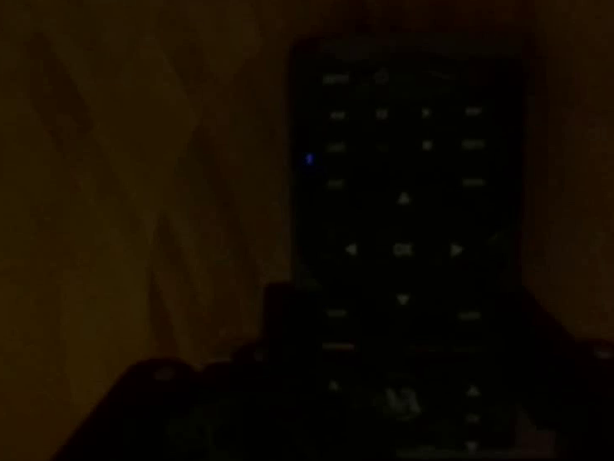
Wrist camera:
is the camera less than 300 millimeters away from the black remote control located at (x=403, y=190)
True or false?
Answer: true
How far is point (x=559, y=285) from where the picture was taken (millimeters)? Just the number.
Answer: 166
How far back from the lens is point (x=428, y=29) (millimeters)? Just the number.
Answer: 151
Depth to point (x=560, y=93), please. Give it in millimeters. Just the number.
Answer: 153
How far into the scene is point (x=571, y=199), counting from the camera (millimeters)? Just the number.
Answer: 161
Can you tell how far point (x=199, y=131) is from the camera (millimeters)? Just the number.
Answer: 160
